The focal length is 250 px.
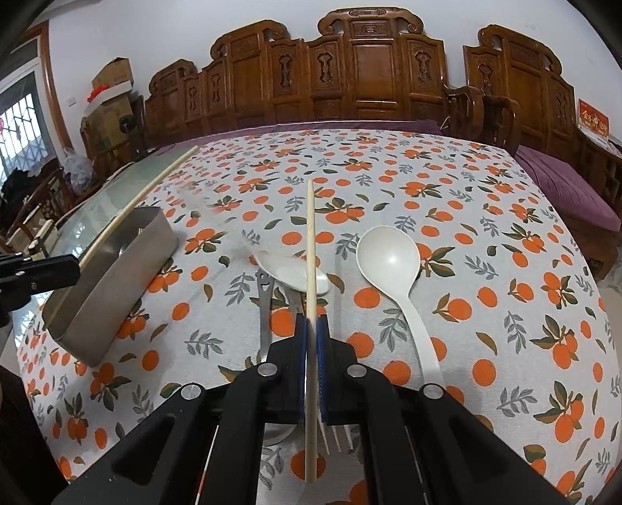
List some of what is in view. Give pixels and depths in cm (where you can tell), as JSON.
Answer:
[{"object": "large white ladle", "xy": [391, 264], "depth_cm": 19.7}, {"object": "smaller white spoon", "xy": [291, 270]}, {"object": "steel handle", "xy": [265, 311], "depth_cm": 19.5}]

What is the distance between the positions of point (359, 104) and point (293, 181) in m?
0.94

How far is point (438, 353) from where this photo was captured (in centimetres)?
14.6

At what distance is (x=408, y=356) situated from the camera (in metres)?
0.15

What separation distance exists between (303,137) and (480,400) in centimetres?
57.7

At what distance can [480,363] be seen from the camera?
13.1 centimetres

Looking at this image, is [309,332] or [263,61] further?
[263,61]

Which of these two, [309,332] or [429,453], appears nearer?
[429,453]

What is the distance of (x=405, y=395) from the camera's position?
6.9 centimetres

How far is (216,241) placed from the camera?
0.908 ft

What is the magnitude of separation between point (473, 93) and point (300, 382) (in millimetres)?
742

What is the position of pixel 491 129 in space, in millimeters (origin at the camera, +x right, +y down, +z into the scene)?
(604, -420, 575)

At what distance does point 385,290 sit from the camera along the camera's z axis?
187 millimetres

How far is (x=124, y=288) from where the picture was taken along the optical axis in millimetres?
203

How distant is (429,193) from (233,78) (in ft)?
4.68

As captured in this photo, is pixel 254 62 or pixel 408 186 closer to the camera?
pixel 408 186

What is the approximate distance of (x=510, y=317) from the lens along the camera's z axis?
0.490 ft

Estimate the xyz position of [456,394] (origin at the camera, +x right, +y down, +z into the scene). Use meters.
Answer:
(0.097, 0.093, 0.121)
